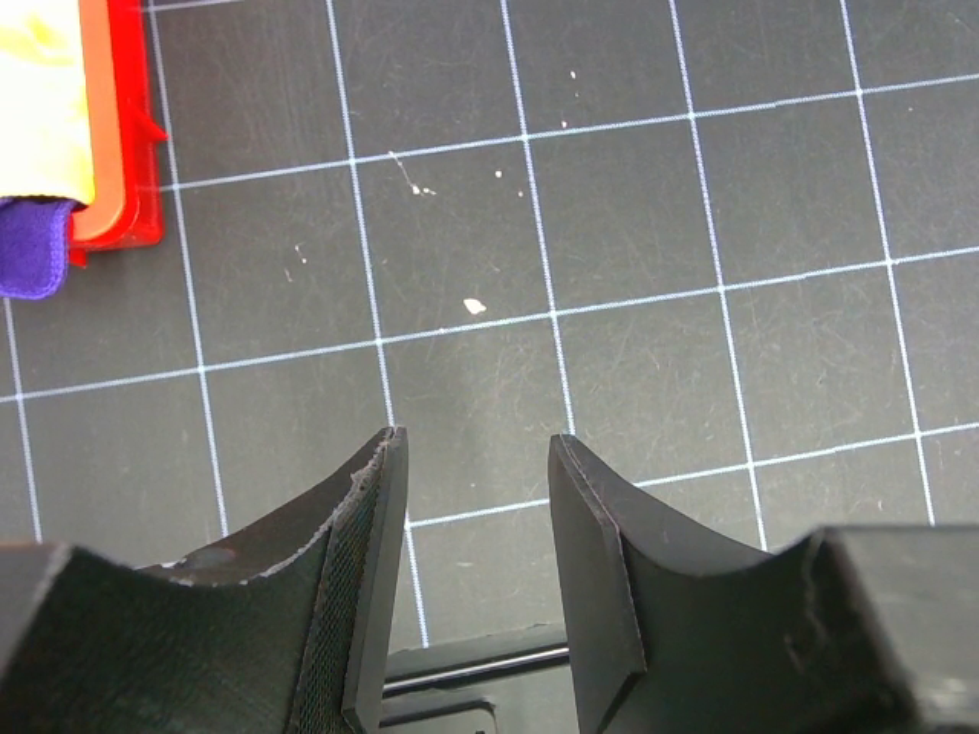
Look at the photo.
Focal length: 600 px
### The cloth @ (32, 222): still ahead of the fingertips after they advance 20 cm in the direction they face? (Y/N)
N

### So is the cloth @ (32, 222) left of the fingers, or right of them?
left

